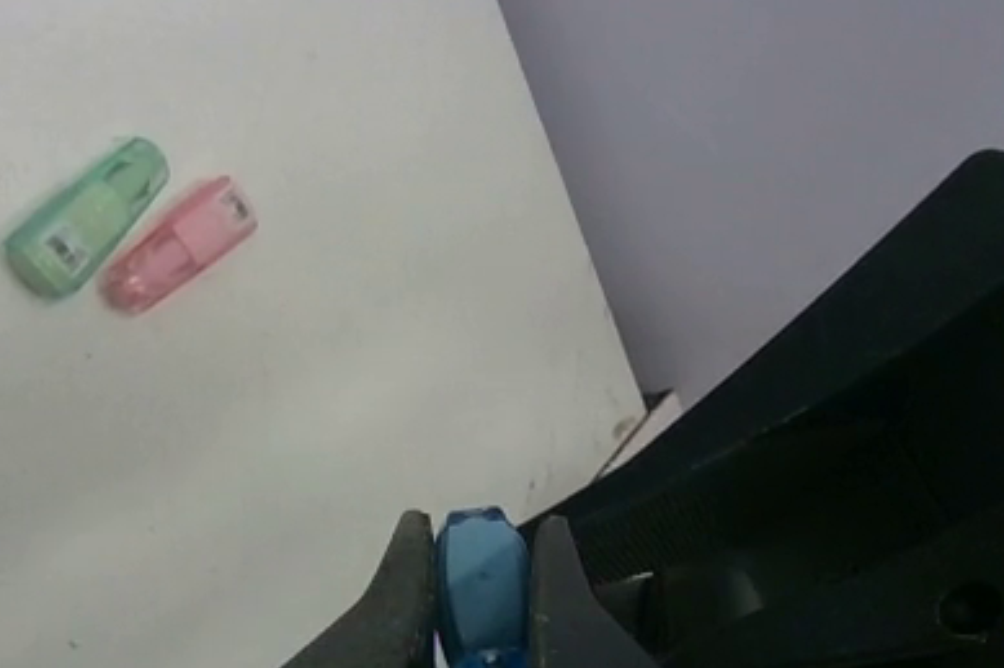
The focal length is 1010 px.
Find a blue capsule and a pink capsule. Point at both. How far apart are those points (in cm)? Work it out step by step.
Blue capsule: pixel (481, 612), depth: about 14.1 cm
Pink capsule: pixel (179, 243), depth: about 39.0 cm
Difference in the image plane: about 16.3 cm
Depth difference = 39.0 - 14.1 = 24.9 cm
Straight-line distance = sqrt(difference in the image plane^2 + depth difference^2) = sqrt(16.3^2 + 24.9^2) = 29.8 cm
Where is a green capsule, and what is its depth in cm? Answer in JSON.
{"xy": [83, 217], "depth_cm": 35.2}
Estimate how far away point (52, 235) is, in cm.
33.9
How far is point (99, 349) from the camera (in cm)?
36.1
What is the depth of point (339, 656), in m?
0.096
